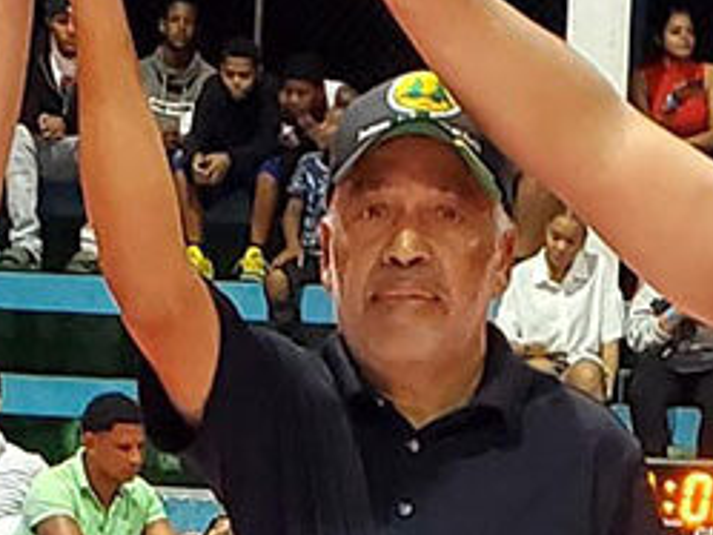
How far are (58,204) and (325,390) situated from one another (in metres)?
10.3

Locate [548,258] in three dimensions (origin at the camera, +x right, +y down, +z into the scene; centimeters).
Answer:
(92, -4, 1117)

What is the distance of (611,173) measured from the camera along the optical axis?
2.92m

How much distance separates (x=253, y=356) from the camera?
2795 mm

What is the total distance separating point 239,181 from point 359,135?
33.2 feet

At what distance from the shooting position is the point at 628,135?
9.62 ft

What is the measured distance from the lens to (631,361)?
37.2 feet

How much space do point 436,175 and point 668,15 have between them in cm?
1148

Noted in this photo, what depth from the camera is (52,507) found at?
27.2 ft

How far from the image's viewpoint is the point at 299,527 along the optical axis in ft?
9.12

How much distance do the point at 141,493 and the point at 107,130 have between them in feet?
19.6

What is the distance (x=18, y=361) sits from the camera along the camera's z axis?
483 inches

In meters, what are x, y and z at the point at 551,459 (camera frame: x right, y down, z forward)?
(0.23, 0.23, 2.79)

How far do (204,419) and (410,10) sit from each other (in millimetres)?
554

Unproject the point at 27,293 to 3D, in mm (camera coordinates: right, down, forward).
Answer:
(-1797, 141, 12480)

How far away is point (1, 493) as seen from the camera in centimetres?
914

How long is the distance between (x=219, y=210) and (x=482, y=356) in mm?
10019

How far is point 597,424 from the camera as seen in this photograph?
9.30ft
